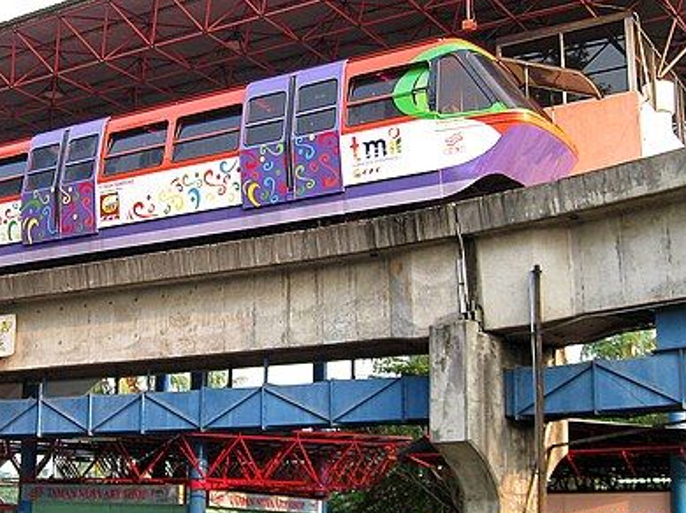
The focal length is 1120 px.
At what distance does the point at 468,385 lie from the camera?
14883 mm

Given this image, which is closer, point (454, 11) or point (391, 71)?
point (391, 71)

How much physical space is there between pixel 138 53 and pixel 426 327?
519 inches

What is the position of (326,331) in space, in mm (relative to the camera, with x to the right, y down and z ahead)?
(-263, 1131, 16960)

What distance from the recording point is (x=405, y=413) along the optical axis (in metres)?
16.3

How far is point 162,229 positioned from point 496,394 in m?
6.48

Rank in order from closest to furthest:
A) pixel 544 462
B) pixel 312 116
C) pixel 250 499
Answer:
pixel 544 462
pixel 312 116
pixel 250 499

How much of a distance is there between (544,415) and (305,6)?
1223 cm

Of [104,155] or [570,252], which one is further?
[104,155]

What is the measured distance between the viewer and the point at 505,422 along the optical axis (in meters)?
15.4

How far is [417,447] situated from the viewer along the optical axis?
1633 centimetres

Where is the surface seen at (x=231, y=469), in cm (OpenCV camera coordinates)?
(-235, 451, 2336)

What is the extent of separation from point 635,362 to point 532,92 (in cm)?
854

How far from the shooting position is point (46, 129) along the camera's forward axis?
103ft

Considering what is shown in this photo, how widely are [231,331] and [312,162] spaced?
10.2 feet

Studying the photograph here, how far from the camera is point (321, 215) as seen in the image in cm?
1696

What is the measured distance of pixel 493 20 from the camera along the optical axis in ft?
81.5

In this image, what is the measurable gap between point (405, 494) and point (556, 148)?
857 inches

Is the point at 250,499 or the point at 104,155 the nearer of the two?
the point at 104,155

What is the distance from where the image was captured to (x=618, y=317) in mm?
14923

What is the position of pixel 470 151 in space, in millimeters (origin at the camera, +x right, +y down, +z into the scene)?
(1751, -1456, 15892)

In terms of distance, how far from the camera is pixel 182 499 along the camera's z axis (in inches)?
906

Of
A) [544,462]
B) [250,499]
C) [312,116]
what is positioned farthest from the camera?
[250,499]
